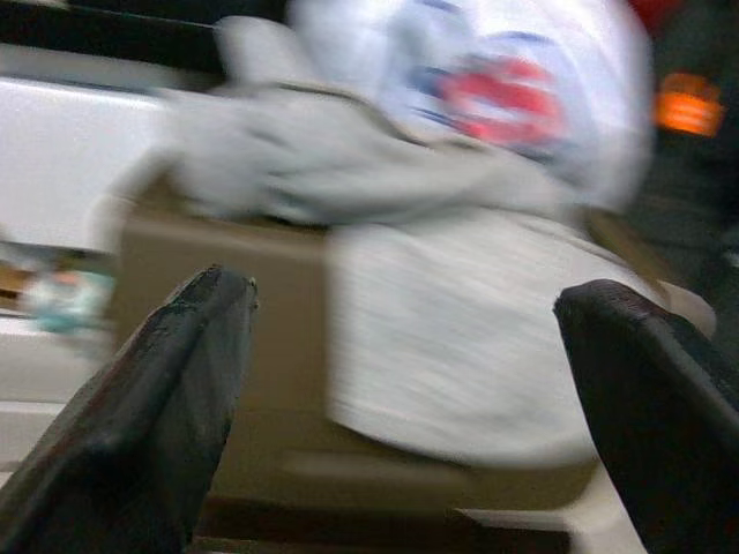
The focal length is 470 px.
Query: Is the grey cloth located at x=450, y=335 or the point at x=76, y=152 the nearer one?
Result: It's the grey cloth located at x=450, y=335.
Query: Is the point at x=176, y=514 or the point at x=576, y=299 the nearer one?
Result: It's the point at x=176, y=514.
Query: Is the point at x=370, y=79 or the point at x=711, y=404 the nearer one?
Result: It's the point at x=711, y=404.
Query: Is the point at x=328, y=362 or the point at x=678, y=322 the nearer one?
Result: It's the point at x=678, y=322.
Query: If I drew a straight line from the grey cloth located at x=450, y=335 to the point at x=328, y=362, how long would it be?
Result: That's roughly 0.072 meters.
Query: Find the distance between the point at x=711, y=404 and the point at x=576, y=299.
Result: I get 0.036 meters.
